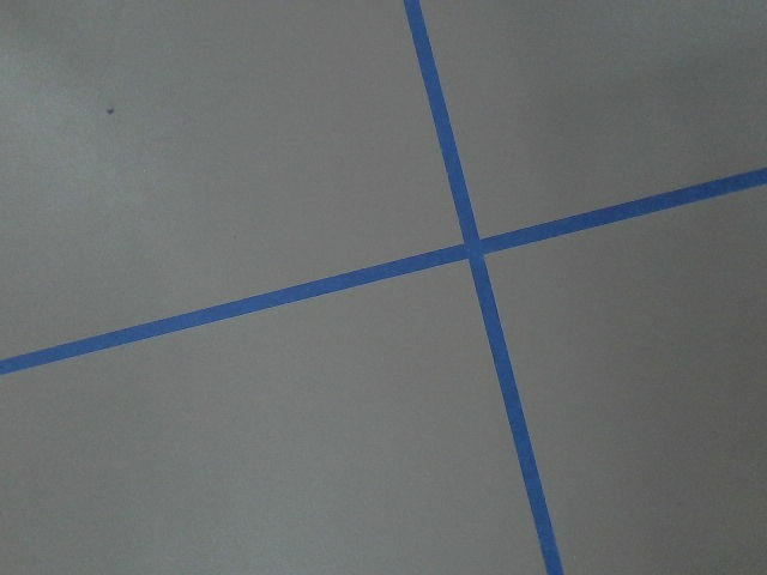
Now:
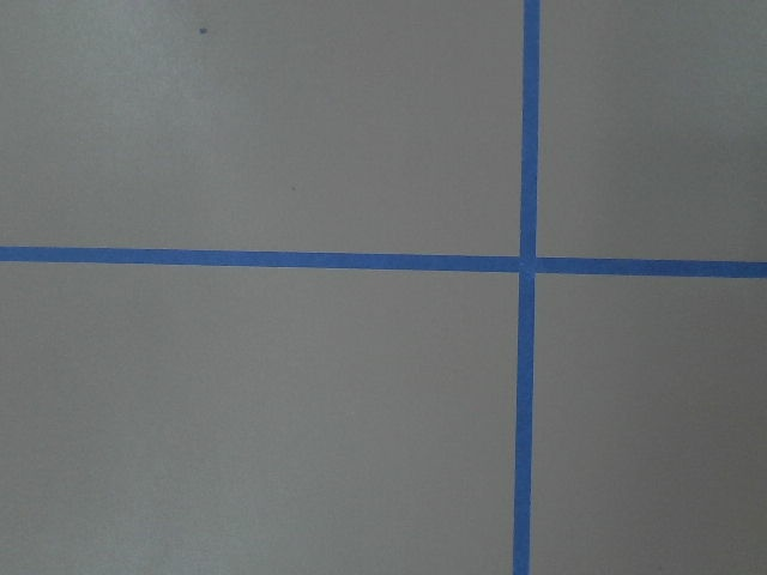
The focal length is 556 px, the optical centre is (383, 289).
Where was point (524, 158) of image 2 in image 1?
[443, 149]
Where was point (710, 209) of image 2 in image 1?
[631, 149]
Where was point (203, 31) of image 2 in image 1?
[110, 112]
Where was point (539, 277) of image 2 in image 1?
[488, 257]
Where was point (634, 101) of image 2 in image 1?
[532, 67]
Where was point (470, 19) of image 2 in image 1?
[357, 32]
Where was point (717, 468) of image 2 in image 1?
[706, 393]
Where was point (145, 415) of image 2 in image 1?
[153, 489]
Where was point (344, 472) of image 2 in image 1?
[355, 492]
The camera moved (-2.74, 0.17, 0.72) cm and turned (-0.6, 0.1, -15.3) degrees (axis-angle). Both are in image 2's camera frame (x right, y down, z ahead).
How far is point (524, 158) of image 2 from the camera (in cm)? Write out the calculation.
Same point in image 1: (443, 149)
Lens distortion: small
Corrected for the turn = (443, 149) rotated by (0.6, -0.1, 15.3) degrees = (478, 164)
Parallax in x = 478 − 524 = -46 px
Pixels from centre = 478 − 383 = 95 px
Depth = (focal length × move right − pixels from centre × move ahead) ÷ parallax = (556 × (-2.74) − 95 × 0.72) ÷ (-46) = (-1523.44 − 68.4) ÷ (-46) = -1591.84 ÷ (-46) = 34.6 cm
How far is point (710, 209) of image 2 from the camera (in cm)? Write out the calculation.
Same point in image 1: (631, 149)
Lens distortion: small
Corrected for the turn = (631, 149) rotated by (0.6, -0.1, 15.3) degrees = (659, 213)
Parallax in x = 659 − 710 = -51 px
Pixels from centre = 659 − 383 = 276 px
Depth = (focal length × move right − pixels from centre × move ahead) ÷ parallax = (556 × (-2.74) − 276 × 0.72) ÷ (-51) = (-1523.44 − 198.72) ÷ (-51) = -1722.16 ÷ (-51) = 33.8 cm
